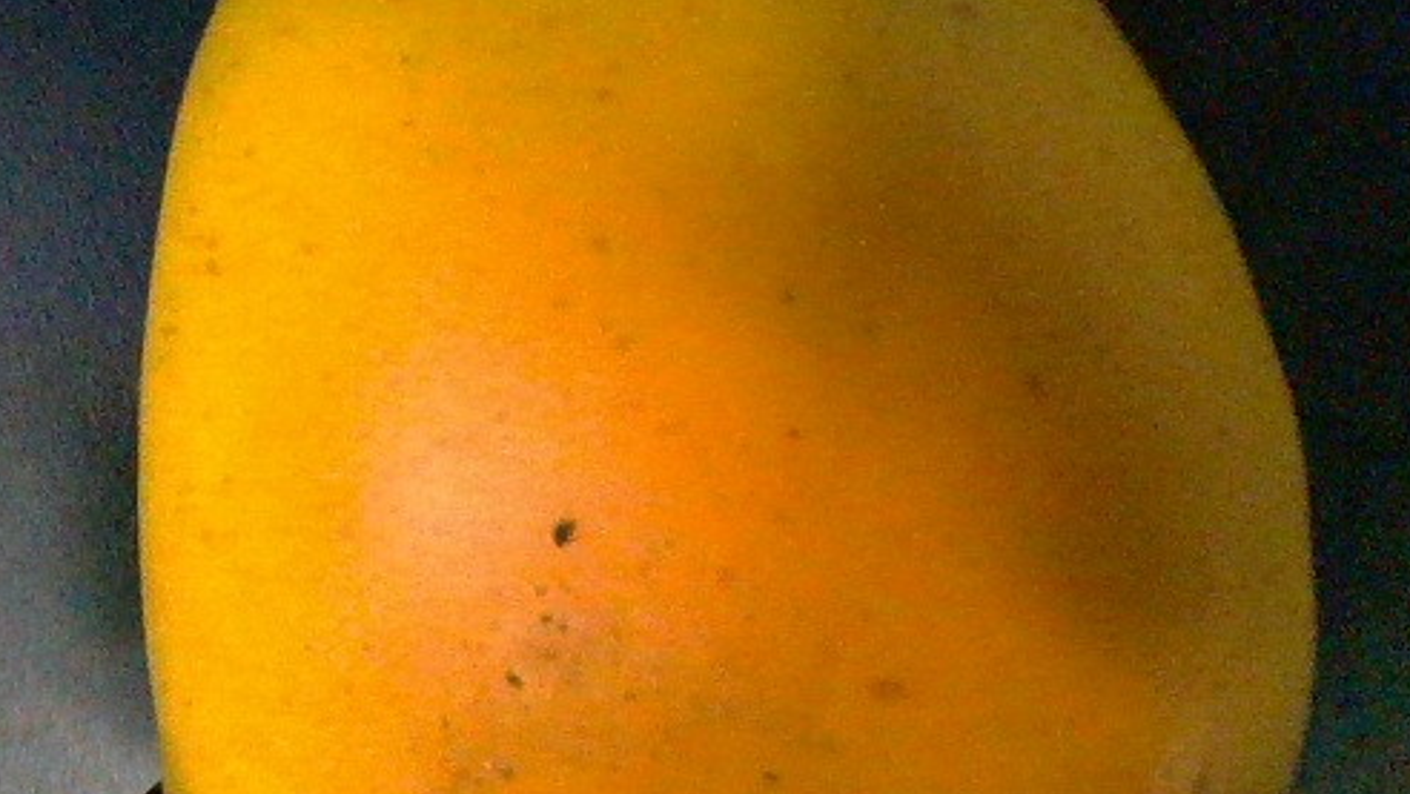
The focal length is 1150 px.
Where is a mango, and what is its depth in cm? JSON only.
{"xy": [715, 488], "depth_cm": 5.5}
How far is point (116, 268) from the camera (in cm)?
9.4
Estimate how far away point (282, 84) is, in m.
0.06
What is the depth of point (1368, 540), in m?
0.10
